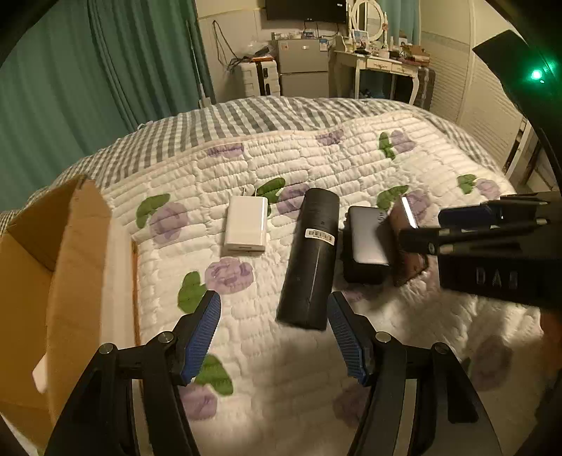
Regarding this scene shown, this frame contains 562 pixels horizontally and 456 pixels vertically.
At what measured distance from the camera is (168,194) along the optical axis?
0.700ft

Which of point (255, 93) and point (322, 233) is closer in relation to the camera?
point (322, 233)

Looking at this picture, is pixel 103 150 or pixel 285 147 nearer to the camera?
pixel 285 147

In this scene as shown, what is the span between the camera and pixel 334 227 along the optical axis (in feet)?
0.674

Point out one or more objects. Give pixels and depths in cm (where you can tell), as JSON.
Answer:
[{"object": "cardboard box", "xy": [53, 267]}, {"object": "checked blanket", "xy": [246, 119], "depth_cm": 29.0}, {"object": "white charger", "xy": [246, 225], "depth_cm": 20.2}, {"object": "brown shiny case", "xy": [410, 262], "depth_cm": 14.2}, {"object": "black cylinder", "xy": [311, 256], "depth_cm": 18.3}, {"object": "dark flat case", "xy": [365, 242], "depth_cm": 17.1}]

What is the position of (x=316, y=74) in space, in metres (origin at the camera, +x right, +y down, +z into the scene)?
(0.335, -1.275, 1.273)

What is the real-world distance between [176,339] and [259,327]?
9.6 cm

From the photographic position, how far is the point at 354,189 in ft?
0.799

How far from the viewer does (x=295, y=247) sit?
196 mm

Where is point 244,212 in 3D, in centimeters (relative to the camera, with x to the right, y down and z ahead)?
(-2.7, -2.6, 20.6)

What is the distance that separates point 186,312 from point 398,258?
0.183 m

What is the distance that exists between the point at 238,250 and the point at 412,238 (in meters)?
0.151

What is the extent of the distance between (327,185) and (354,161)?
0.051 metres

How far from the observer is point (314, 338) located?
15.5cm

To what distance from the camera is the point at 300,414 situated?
11.7cm

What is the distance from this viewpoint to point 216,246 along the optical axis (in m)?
0.209

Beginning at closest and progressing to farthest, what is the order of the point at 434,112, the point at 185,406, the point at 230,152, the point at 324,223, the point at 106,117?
the point at 185,406 < the point at 324,223 < the point at 230,152 < the point at 106,117 < the point at 434,112

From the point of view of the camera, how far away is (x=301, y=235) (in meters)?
0.199
